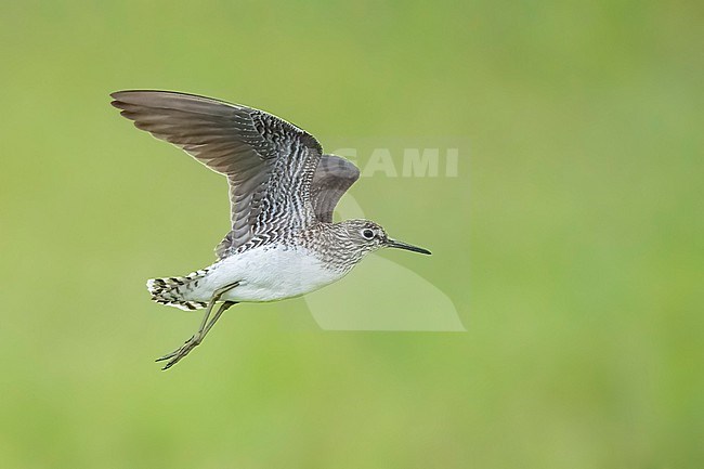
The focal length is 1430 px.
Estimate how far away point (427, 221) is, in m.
1.184
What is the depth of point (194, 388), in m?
1.266
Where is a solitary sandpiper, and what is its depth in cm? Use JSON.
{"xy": [259, 206], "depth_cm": 93.4}
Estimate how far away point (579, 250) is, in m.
1.318
